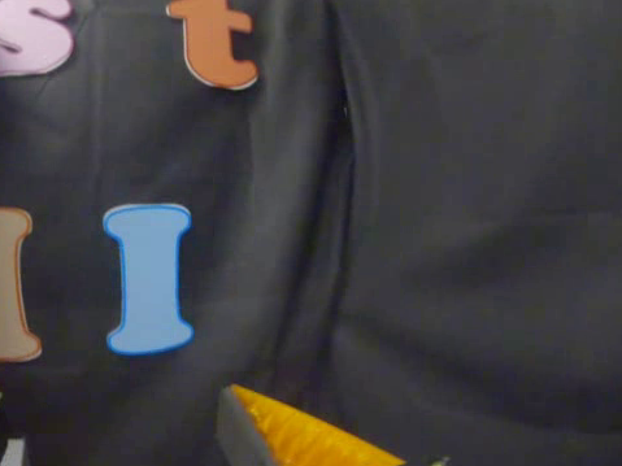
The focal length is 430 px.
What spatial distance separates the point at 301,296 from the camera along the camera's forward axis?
2.862 feet

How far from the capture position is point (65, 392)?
0.632 metres

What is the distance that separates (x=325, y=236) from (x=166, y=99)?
453 millimetres

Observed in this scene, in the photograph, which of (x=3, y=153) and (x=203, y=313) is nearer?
(x=3, y=153)

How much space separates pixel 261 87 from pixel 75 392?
80.0 centimetres

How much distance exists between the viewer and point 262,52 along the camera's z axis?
2.809 feet

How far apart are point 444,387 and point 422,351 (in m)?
0.093

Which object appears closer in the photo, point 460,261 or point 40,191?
point 40,191

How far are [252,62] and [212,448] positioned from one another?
95.0 cm

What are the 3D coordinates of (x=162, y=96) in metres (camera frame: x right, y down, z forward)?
(-0.268, -0.302, 0.732)

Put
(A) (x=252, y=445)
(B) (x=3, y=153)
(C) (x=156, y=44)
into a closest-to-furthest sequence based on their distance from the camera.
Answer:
(A) (x=252, y=445)
(B) (x=3, y=153)
(C) (x=156, y=44)

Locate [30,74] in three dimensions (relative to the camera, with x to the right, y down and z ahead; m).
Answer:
(-0.493, -0.353, 0.599)

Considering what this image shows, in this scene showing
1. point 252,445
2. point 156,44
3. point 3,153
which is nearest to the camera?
point 252,445

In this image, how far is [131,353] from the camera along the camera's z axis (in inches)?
27.56

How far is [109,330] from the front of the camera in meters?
0.677

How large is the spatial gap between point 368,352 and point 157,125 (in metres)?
0.662

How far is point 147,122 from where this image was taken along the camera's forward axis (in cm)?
71.3

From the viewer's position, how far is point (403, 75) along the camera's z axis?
0.820m

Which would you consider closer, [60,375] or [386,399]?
[60,375]

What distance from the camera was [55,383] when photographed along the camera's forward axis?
0.621m

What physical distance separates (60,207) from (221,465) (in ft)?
2.403

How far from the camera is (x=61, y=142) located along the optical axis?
0.629m

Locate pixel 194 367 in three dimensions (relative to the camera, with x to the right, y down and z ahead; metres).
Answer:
(-0.211, 0.304, 0.766)
